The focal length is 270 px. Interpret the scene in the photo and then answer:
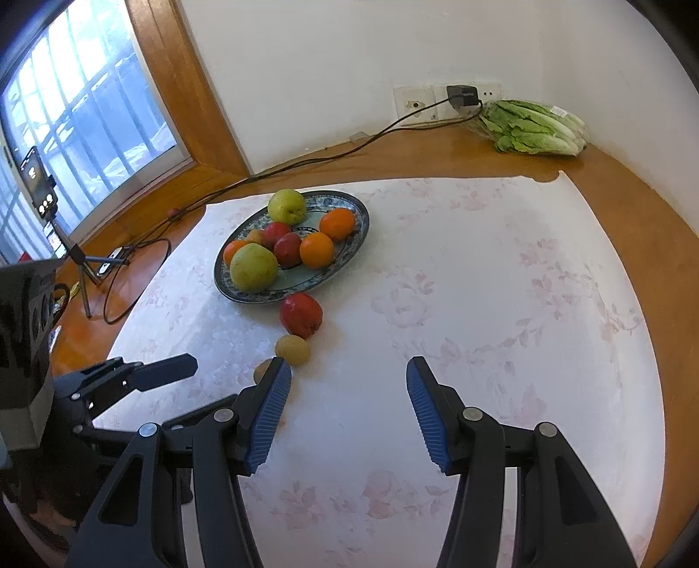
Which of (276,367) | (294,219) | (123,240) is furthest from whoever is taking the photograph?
(123,240)

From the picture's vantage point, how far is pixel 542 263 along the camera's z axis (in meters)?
0.194

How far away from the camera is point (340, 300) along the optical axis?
0.742 ft

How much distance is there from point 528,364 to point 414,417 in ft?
0.280

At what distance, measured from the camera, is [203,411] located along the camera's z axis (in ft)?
0.377

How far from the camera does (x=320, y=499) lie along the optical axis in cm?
12.9

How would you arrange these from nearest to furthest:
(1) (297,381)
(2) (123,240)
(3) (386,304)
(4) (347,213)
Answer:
(1) (297,381), (3) (386,304), (4) (347,213), (2) (123,240)

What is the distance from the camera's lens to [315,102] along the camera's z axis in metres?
0.428

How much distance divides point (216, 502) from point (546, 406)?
0.180m

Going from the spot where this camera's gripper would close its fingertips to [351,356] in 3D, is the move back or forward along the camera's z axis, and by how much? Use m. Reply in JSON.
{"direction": "forward", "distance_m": 0.062}

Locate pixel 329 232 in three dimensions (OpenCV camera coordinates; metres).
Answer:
(-0.021, -0.056, 0.246)

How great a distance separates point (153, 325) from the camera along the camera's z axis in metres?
0.266

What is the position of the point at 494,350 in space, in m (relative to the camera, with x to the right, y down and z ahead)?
(0.097, 0.039, 0.165)

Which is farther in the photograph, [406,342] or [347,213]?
[347,213]

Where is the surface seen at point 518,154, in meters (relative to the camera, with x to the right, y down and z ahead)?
(0.275, -0.230, 0.341)

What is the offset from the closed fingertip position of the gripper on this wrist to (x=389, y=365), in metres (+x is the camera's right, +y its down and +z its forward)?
(0.024, 0.013, 0.051)

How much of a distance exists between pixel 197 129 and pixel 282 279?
0.410 meters

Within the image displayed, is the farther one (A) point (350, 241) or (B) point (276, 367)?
(A) point (350, 241)

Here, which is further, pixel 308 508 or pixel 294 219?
pixel 294 219

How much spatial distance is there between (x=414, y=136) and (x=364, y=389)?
0.466 m

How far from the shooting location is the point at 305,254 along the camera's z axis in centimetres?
23.4

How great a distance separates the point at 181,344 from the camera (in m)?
0.235

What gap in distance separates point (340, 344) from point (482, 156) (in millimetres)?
368

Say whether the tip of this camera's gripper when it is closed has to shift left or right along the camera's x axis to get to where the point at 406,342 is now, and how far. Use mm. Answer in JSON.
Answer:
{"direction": "right", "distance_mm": 37}

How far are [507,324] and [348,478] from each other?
15.0 centimetres

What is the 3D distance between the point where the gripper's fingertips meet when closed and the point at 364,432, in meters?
0.057

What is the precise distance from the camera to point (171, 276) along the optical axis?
32.2 cm
